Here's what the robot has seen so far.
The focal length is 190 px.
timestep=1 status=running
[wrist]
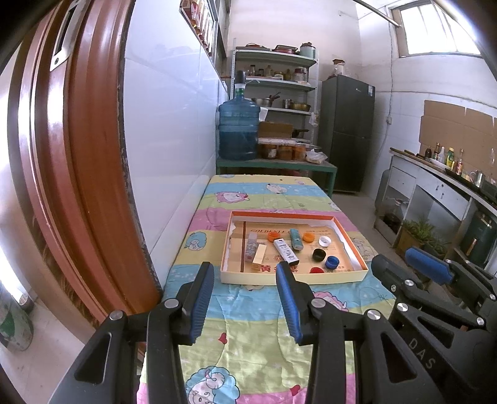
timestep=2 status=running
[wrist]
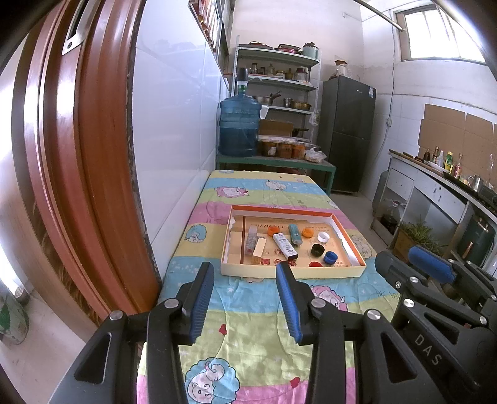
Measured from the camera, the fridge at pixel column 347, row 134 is 188.0 centimetres away.
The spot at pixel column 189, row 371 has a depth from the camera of 18.1 centimetres.
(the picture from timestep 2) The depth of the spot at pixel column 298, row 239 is 42.9 centimetres.
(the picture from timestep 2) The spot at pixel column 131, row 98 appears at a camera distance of 17.4 centimetres.
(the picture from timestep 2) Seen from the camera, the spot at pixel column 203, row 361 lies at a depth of 19.9 centimetres.
